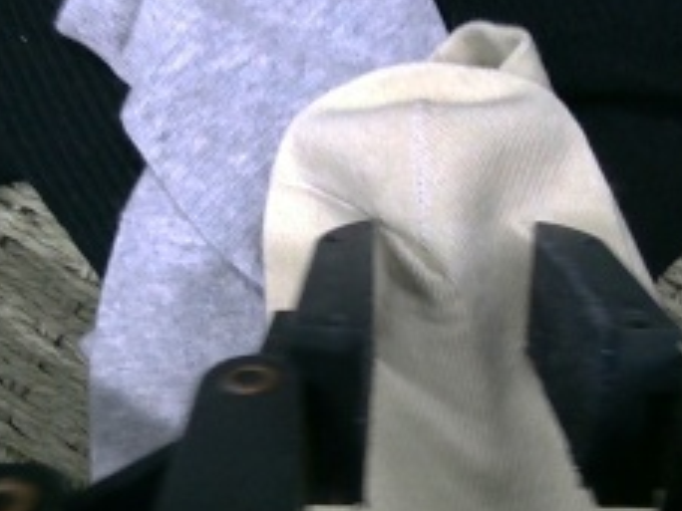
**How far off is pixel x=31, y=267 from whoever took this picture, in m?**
0.174

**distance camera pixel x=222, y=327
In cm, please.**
14.3

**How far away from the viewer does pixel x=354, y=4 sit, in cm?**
14.8

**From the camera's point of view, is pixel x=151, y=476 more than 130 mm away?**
No

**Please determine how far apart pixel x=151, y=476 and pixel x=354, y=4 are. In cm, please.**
11.5

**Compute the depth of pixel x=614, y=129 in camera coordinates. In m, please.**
0.149

